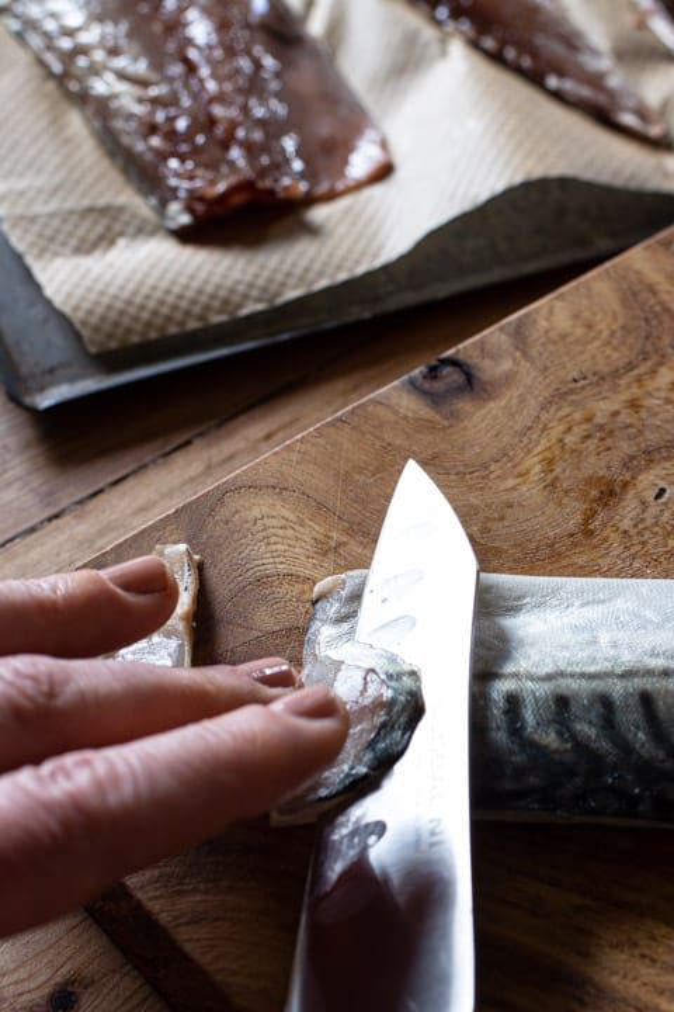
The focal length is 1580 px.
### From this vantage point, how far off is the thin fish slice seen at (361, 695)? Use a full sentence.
Measured from the camera, the thin fish slice seen at (361, 695) is 31.0 cm away.

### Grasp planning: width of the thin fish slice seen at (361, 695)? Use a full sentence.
In reality, the thin fish slice seen at (361, 695) is 2.4 cm wide.

